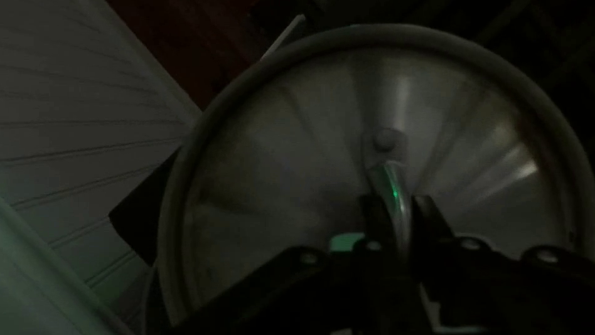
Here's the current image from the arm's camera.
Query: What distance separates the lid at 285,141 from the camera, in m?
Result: About 0.196 meters from the camera.
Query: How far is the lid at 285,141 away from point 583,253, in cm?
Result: They're about 12.9 centimeters apart.
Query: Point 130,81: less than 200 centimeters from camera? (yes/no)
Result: yes
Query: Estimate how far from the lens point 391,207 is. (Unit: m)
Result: That's 0.163 meters.
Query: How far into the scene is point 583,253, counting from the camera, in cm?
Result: Close to 18.0 centimeters.
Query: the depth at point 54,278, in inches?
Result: The camera is 14.3 inches from point 54,278.
